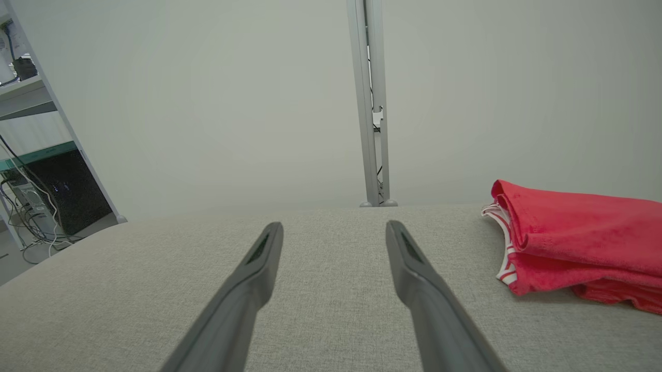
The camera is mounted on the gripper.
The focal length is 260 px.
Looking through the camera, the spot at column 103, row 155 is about 86.4 centimetres away.
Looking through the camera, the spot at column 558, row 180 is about 62.2 centimetres away.
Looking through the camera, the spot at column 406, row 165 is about 70.0 centimetres away.
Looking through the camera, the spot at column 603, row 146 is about 56.7 centimetres away.
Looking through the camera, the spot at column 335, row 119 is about 67.8 centimetres away.
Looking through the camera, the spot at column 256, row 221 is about 46.5 centimetres away.
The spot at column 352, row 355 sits 20.4 centimetres from the camera.
